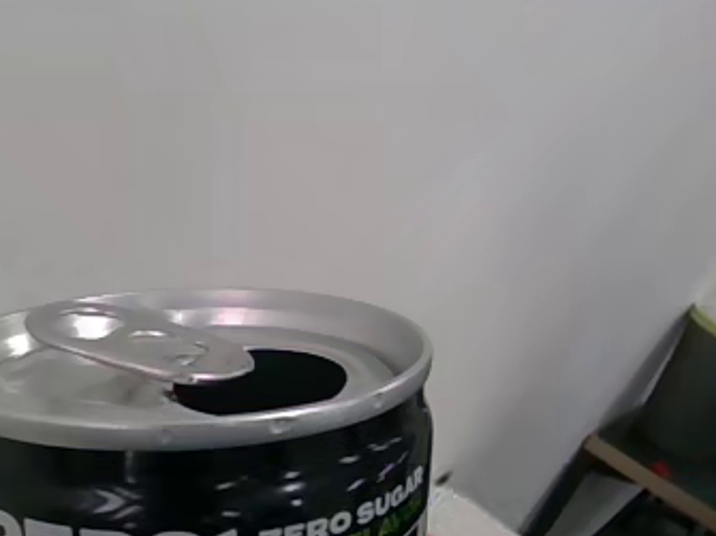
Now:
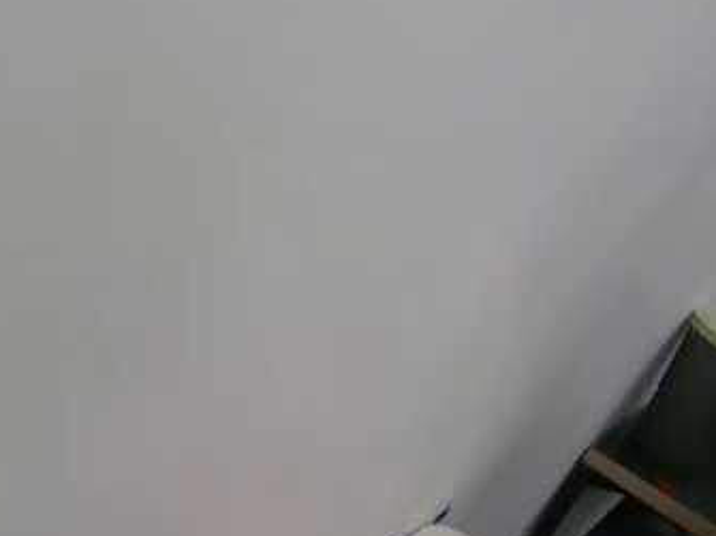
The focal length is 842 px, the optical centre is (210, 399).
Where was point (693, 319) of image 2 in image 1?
[693, 312]
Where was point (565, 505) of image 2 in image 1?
[568, 492]
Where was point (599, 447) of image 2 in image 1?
[601, 435]
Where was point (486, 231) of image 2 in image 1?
[477, 192]
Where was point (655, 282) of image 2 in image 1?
[649, 265]
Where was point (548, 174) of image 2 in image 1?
[535, 141]
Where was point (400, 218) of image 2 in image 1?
[396, 170]
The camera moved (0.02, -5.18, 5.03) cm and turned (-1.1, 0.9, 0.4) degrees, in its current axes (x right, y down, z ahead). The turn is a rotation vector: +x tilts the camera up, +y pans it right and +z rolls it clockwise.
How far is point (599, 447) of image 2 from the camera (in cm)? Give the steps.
In image 1: (601, 435)
Lens distortion: small
Corrected for the turn = (601, 435) rotated by (1.1, -0.9, -0.4) degrees = (585, 416)
Disparity in y = 416 - 447 = -31 px
Pixels from centre = 416 - 399 = 17 px
Depth = (focal length * move down - pixels from centre * move ahead) / disparity = (842 * (-5.18) - 17 * 5.03) / (-31) = (-4361.56 - 85.51) / (-31) = -4447.07 / (-31) = 143.5 cm
